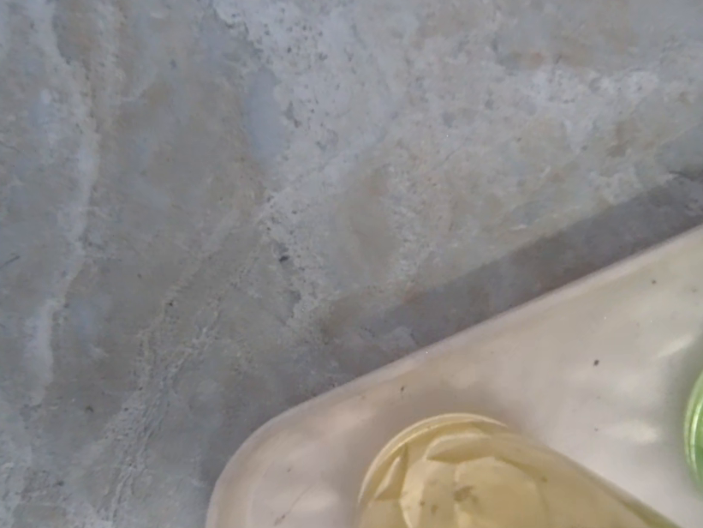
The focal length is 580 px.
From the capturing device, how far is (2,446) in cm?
15.0

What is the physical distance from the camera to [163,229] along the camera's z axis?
5.88 inches

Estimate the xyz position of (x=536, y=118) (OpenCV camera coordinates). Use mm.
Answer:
(46, -33, 150)

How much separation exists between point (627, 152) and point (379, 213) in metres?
0.064

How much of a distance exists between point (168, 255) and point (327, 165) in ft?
0.152

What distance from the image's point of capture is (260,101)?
0.490 feet

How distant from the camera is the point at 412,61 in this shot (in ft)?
0.491

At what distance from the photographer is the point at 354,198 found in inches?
5.91

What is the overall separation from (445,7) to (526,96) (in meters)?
0.028

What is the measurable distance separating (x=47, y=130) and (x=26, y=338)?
0.164 ft

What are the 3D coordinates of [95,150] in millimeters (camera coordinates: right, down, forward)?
(-65, -26, 149)

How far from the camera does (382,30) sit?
0.149m

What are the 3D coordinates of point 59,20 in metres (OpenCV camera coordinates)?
(-0.072, -0.055, 0.148)

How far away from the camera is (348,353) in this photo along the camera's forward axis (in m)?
0.151

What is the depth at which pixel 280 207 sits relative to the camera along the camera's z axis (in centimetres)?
15.0

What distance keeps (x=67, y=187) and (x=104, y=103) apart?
22mm

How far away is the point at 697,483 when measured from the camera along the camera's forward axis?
14.8 centimetres
